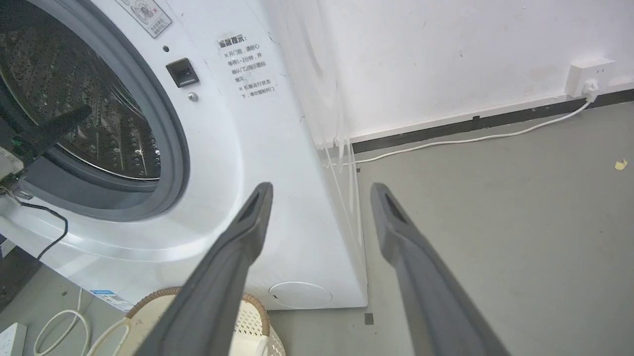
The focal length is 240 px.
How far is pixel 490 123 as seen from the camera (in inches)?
28.72

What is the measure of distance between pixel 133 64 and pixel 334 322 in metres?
0.504

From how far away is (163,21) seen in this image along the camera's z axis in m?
0.189

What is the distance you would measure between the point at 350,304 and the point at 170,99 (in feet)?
1.397

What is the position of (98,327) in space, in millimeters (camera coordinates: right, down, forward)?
(-569, 403, 607)

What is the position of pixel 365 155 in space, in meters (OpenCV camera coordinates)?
(0.176, -0.068, 0.841)

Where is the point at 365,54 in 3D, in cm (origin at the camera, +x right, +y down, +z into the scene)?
(13.9, -33.1, 65.8)

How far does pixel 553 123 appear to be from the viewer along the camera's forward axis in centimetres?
68.3

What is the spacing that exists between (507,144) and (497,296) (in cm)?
46.7

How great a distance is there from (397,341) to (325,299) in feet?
0.472

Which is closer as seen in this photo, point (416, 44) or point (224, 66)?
point (224, 66)

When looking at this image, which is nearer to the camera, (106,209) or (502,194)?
(106,209)

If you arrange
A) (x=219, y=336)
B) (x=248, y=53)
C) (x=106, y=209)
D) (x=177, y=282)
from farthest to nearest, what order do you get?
(x=177, y=282)
(x=106, y=209)
(x=248, y=53)
(x=219, y=336)

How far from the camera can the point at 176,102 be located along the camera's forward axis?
0.769 feet

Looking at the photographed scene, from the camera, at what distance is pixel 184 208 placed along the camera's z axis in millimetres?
334

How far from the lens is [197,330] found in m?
0.054

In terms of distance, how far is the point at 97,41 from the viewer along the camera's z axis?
198 millimetres

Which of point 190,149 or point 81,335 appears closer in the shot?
point 190,149

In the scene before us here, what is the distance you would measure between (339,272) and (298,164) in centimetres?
20.9

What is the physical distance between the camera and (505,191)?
0.571 metres

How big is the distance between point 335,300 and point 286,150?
0.326m

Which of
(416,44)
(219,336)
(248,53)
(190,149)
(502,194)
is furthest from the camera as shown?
(416,44)

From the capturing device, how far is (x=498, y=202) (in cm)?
55.4
